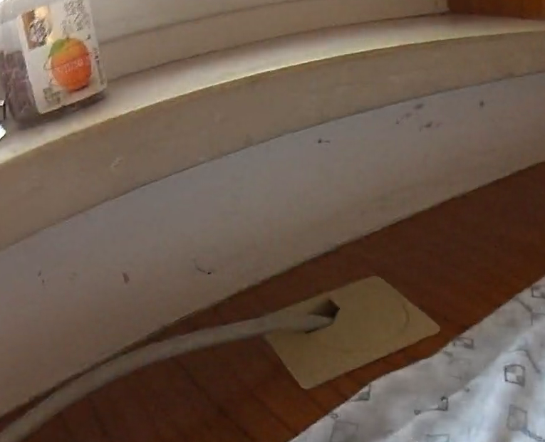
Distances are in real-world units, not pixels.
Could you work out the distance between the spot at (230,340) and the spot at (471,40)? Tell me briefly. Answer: approx 19.6 centimeters
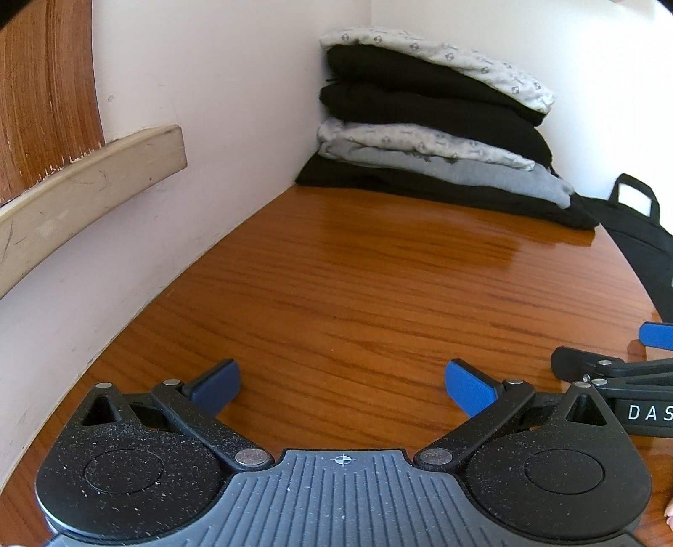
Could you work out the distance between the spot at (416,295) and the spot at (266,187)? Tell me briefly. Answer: approx 20.0 centimeters
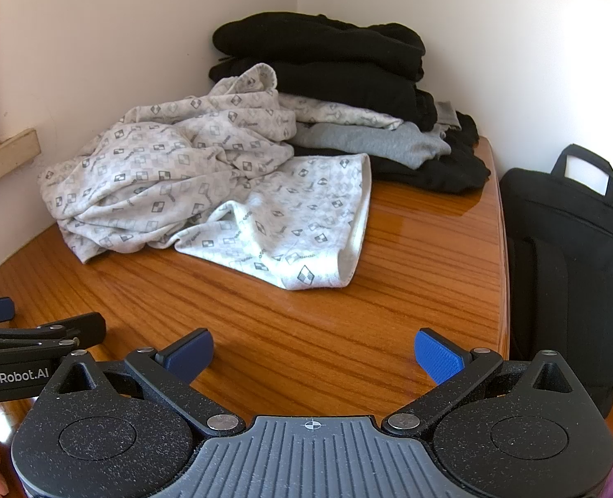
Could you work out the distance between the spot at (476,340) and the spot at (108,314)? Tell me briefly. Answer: approx 23.9 centimeters
